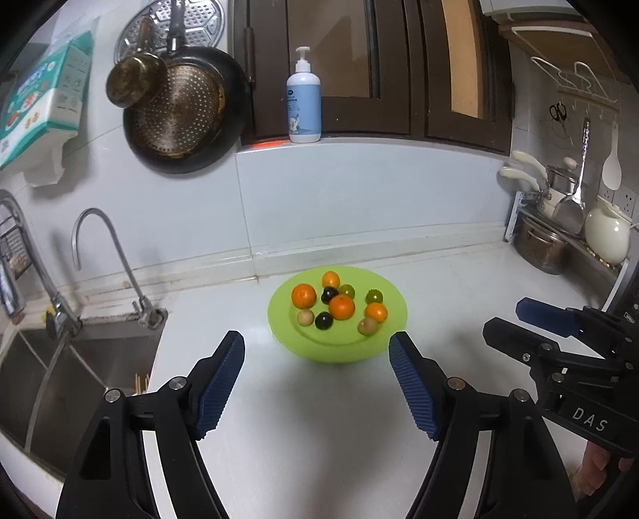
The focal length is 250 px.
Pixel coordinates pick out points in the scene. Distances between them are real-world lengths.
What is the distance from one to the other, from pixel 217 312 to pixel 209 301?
39 millimetres

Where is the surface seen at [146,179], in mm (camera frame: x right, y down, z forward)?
(-303, -164, 338)

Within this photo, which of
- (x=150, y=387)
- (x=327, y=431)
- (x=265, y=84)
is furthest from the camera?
(x=265, y=84)

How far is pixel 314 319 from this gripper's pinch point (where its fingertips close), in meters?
0.235

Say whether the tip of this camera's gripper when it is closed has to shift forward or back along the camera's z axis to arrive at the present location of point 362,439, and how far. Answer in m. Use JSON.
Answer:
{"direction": "forward", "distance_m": 0.088}

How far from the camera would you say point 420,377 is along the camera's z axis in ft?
0.260

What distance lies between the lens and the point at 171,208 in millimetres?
381

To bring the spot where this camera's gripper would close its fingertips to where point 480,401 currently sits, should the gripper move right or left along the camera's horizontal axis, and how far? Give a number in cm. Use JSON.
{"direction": "right", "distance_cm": 5.7}

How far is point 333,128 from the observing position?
42.8cm

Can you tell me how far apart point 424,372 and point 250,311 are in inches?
14.15

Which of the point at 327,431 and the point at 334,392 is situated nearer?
the point at 327,431

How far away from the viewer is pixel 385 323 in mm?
349

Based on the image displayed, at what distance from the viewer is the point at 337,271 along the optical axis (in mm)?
458

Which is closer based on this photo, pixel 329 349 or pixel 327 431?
pixel 327 431

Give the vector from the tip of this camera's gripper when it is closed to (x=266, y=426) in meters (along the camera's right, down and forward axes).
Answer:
(-0.057, 0.144, 0.106)

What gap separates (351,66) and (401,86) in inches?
4.48

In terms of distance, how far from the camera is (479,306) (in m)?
0.376

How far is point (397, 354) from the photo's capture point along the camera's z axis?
0.339 feet

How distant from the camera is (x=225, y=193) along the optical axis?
1.291ft

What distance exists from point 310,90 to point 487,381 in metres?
0.519

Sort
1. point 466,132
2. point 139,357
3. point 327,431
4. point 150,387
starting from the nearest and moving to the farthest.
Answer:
point 327,431, point 150,387, point 139,357, point 466,132

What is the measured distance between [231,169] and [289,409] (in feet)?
1.226

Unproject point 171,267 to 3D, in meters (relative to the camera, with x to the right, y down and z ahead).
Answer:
(-0.296, -0.007, 0.440)

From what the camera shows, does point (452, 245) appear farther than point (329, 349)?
Yes

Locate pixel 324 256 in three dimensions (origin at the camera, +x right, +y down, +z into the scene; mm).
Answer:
(15, -29, 492)

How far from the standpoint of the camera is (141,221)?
0.376 m

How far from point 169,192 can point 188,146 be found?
107 millimetres
